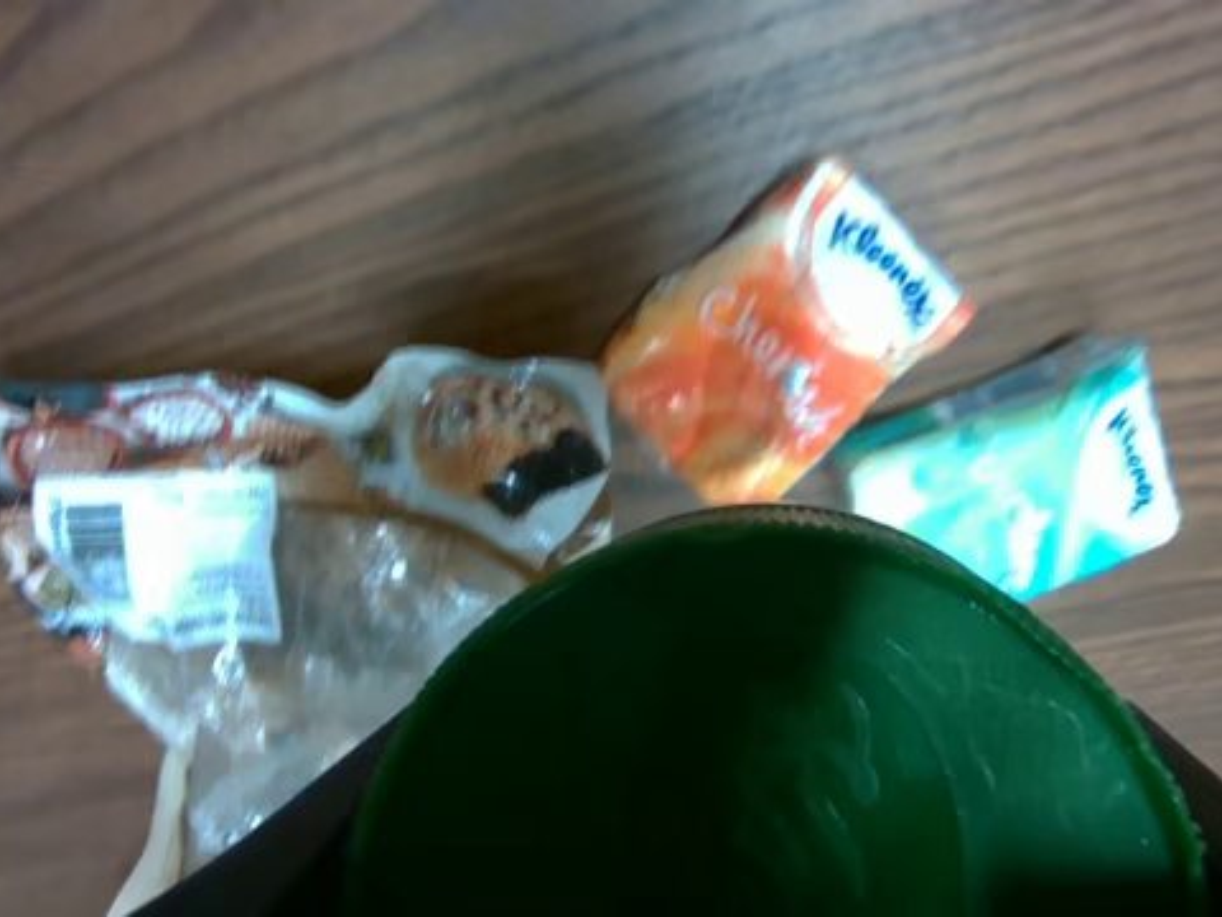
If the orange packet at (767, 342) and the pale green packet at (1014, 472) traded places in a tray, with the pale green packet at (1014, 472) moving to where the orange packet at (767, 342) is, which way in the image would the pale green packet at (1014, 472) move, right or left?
left
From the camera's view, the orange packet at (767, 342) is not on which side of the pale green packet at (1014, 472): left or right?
right
